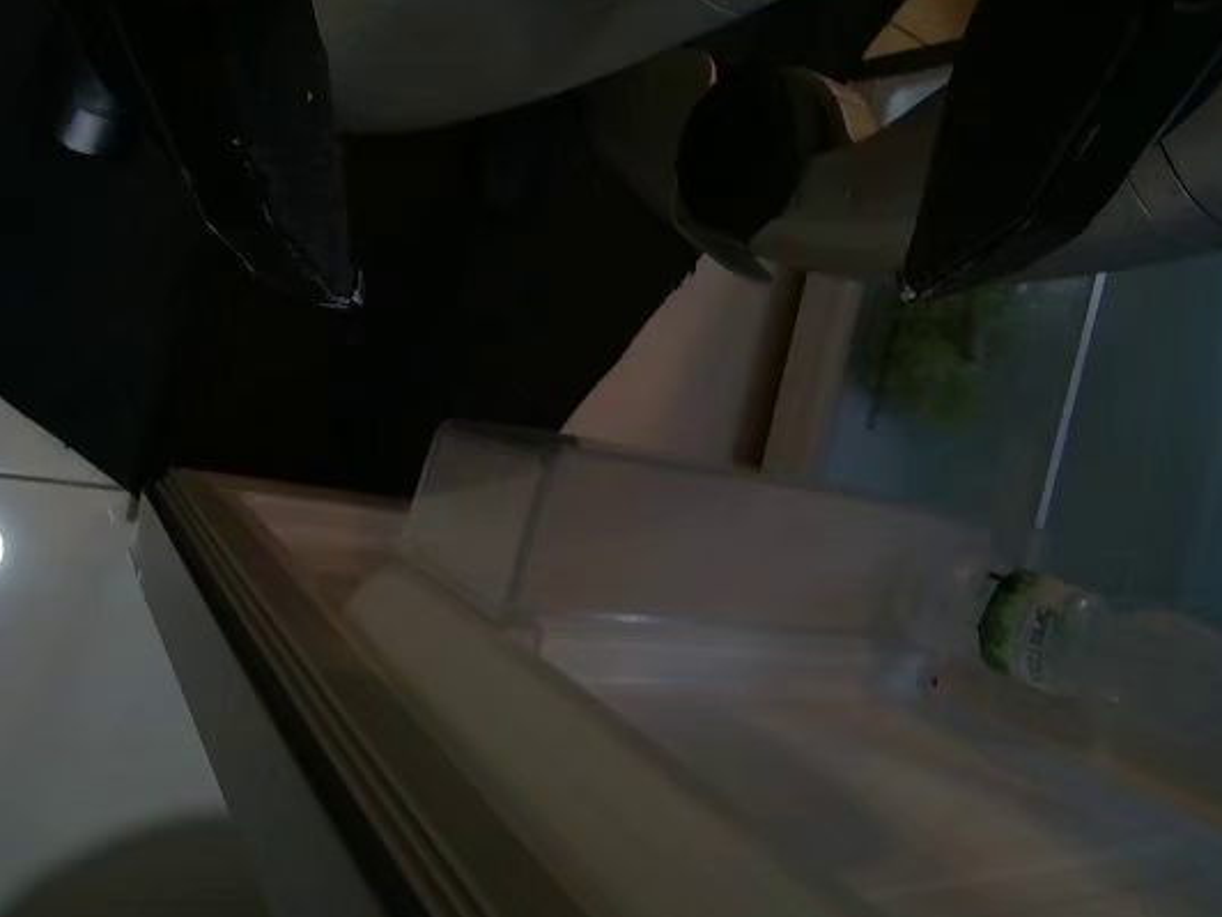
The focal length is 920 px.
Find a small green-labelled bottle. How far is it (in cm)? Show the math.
Location: (1041, 626)
Edge pixels: (1023, 683), (1058, 579)
Size in pixels = √((1058 - 1023)² + (683 - 579)²) = 110 px
True size ≈ 5.7 cm
Depth = focal length · true size / size in pixels = 920 · 5.7 / 110 = 47.7 cm
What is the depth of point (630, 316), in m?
0.840
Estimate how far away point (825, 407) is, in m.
0.890
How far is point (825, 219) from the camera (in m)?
0.468
